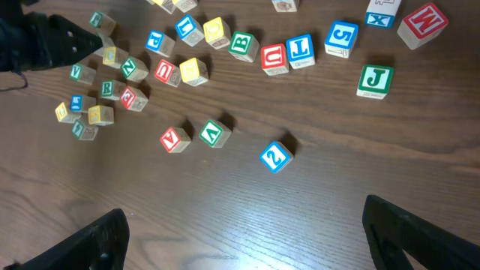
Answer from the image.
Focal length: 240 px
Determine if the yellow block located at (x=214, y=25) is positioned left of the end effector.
Yes.
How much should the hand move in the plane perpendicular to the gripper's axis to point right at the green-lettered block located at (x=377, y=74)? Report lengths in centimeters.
Right 15.3 cm, up 2.0 cm.
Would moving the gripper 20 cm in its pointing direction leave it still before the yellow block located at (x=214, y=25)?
Yes.
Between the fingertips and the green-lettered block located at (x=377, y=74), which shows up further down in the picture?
The fingertips.
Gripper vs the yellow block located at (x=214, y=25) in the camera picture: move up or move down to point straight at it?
Up.
